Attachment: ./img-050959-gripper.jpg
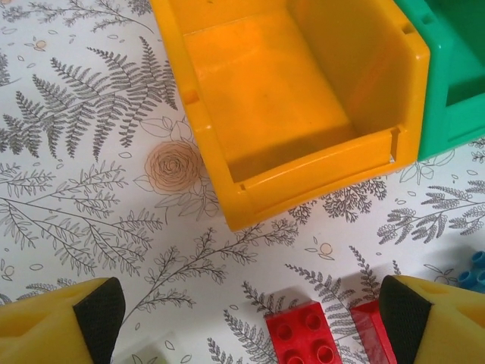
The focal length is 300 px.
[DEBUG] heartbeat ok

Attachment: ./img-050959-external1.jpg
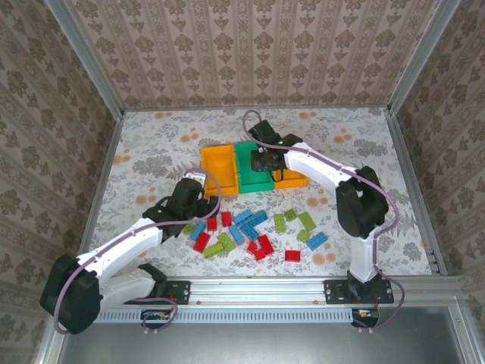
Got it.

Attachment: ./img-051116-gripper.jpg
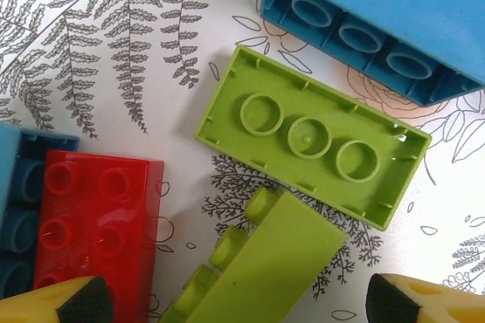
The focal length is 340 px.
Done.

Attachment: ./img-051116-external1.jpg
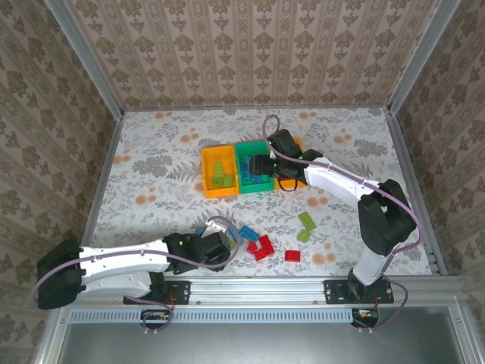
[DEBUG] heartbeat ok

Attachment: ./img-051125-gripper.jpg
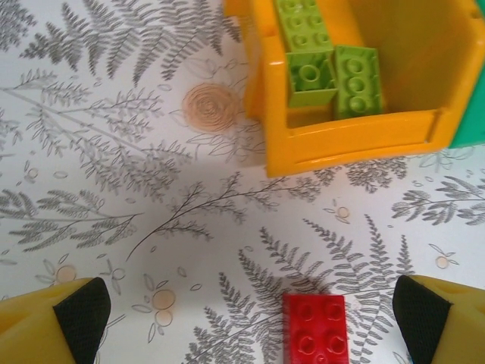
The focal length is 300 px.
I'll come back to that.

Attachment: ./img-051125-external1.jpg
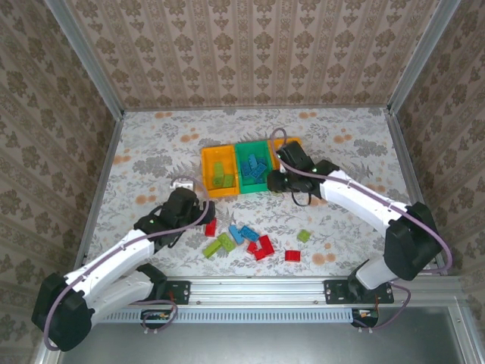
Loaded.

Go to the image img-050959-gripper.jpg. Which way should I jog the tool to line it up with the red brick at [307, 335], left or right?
right
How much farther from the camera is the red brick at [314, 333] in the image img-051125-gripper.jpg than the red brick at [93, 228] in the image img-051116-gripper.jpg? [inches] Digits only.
2.3
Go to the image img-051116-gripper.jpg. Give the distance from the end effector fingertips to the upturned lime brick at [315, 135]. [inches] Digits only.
2.0
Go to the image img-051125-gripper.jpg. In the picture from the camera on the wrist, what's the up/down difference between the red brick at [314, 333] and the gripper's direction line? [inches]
2.7 down
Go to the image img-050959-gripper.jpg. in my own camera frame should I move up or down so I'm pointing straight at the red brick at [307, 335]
down
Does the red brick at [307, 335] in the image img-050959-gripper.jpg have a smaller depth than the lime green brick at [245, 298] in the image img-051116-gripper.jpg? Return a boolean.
False
